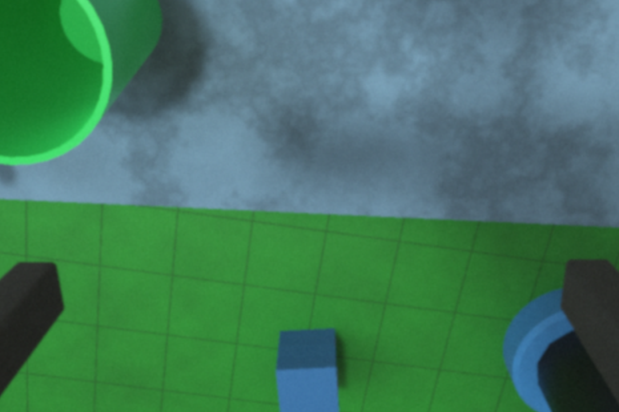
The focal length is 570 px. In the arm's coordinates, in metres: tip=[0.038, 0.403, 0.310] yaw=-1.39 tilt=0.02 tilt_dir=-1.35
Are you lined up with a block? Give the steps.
Block: at (308, 372)
Where the gripper would land: (317, 51)
Gap right in the image ≈ -0.008 m
Gap up in the image ≈ -0.191 m
Image right, in the arm's axes = (cos(yaw), sin(yaw)) = (cos(-1.39), sin(-1.39)) = (0.180, -0.984)
Image up, in the arm's axes = (-sin(yaw), cos(yaw)) = (0.984, 0.180)
Move = gap right · image right + gap up · image up = -0.008 · (0.180, -0.984) + (-0.191) · (0.984, 0.180) = (-0.189, -0.027) m
Goal = tip + move = (0.038, 0.403) + (-0.189, -0.027) = (-0.151, 0.376) m
Distance to move = √((-0.189)² + (-0.027)²) = 0.191 m
Lined up (within 0.02 m)? 0.191 ≥ 0.02, so no
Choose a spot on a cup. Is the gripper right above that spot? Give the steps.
Cup: at (16, 45)
Where the gripper would land: (317, 51)
Gap right in the image ≈ -0.142 m
Gap up in the image ≈ 0.015 m
Image right, in the arm's axes = (cos(yaw), sin(yaw)) = (cos(-1.39), sin(-1.39)) = (0.180, -0.984)
Image up, in the arm's axes = (-sin(yaw), cos(yaw)) = (0.984, 0.180)
Move = gap right · image right + gap up · image up = -0.142 · (0.180, -0.984) + 0.015 · (0.984, 0.180) = (-0.011, 0.142) m
Goal = tip + move = (0.038, 0.403) + (-0.011, 0.142) = (0.027, 0.545) m
Distance to move = √((-0.011)² + 0.142²) = 0.142 m
Lined up (within 0.02 m)? 0.142 ≥ 0.02, so no
